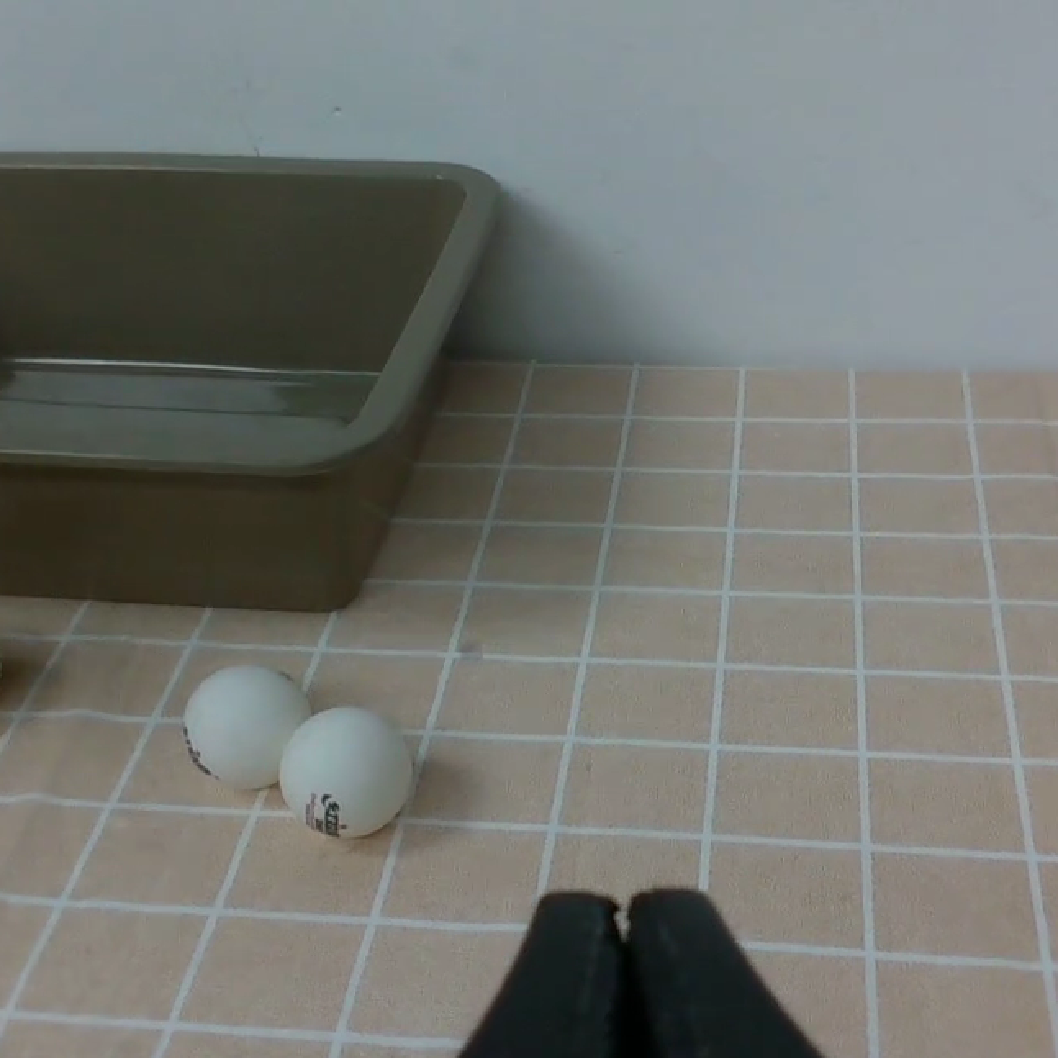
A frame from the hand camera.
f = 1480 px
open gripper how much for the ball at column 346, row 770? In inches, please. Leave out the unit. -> 1.6
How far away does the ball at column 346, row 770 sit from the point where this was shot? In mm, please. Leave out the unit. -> 442
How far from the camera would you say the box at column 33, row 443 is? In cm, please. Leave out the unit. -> 48.7
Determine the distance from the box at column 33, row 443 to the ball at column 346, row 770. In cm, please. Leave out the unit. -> 15.6
